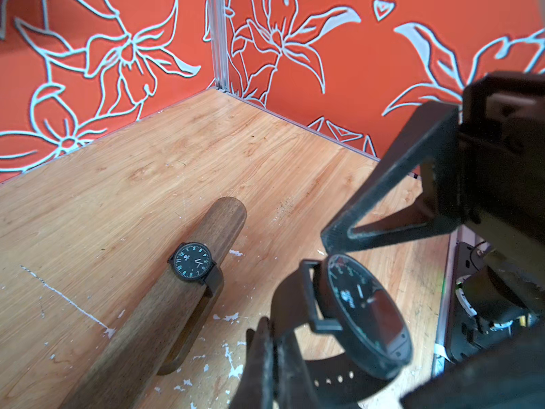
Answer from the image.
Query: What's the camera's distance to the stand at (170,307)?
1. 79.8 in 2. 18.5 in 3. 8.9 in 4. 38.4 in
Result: 3
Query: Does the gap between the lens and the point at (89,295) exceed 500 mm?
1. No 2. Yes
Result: 1
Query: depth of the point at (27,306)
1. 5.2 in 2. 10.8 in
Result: 2
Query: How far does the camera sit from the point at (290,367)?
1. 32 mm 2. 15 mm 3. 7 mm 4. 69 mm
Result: 4
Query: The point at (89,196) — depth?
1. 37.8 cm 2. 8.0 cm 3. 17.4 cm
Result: 1
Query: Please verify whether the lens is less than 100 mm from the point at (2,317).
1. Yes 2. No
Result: 2
